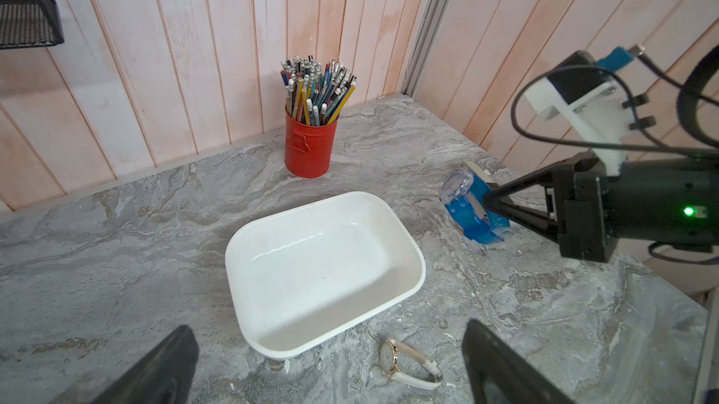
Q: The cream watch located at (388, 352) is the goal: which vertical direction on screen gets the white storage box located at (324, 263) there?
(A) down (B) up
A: A
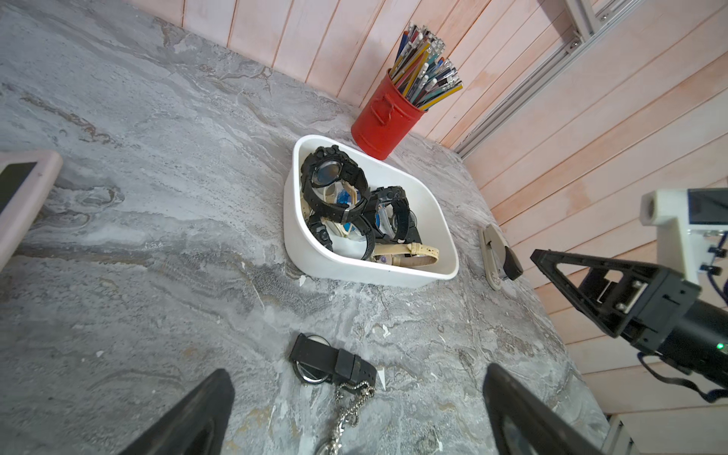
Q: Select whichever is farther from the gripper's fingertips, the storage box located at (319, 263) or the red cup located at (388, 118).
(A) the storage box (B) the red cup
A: B
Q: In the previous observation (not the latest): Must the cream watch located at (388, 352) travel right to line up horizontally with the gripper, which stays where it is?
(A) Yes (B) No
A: B
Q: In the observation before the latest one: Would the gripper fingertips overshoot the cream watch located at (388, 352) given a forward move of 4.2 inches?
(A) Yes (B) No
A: B
